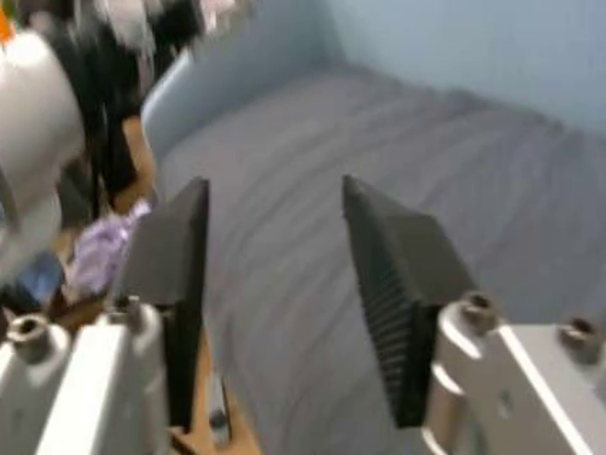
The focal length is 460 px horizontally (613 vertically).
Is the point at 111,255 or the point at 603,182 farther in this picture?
the point at 111,255

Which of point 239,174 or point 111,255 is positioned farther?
point 111,255

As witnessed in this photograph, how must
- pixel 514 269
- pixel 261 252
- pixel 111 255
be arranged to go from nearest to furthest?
pixel 514 269
pixel 261 252
pixel 111 255

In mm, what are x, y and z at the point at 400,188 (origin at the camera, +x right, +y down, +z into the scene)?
(141, -43, 708)

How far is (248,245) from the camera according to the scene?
75.5 centimetres

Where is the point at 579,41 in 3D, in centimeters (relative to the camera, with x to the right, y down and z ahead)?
(40.4, -20.6, 73.6)

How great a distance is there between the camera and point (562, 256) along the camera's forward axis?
0.53m

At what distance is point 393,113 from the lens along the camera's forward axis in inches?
35.56

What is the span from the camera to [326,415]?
19.30 inches

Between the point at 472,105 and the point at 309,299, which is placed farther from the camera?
the point at 472,105

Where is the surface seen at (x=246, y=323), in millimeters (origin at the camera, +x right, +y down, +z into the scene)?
(-80, 100, 642)

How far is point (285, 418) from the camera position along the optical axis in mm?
515

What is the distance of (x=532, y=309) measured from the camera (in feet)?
1.59

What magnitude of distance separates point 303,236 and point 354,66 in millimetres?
686

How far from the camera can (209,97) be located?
4.260ft

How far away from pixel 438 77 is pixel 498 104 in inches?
7.11

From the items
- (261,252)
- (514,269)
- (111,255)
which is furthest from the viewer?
(111,255)

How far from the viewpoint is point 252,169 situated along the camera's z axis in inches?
36.18

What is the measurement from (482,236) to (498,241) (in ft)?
0.06

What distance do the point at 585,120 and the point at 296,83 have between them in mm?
734

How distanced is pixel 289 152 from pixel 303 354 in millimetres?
422

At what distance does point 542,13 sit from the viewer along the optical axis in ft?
2.53

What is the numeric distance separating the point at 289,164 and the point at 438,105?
283 millimetres
